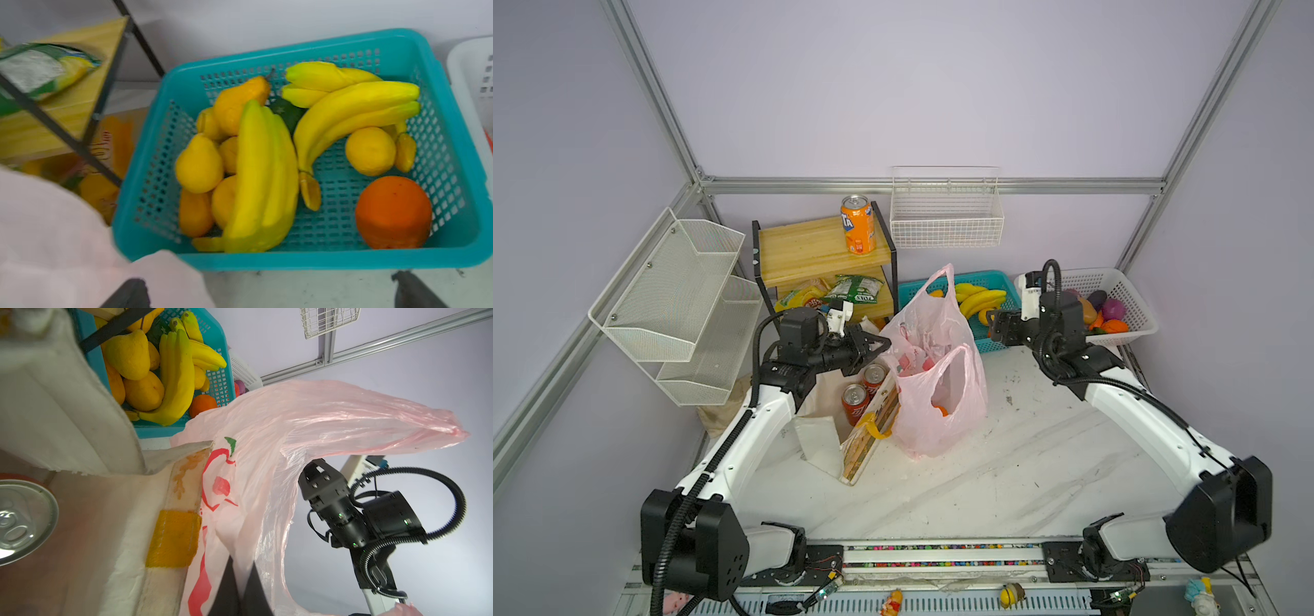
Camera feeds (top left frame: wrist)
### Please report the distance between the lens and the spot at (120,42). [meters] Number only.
0.389

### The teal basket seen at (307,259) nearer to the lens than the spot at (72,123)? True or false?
True

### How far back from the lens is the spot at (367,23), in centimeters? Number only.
39.7

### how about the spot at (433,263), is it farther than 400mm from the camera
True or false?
False

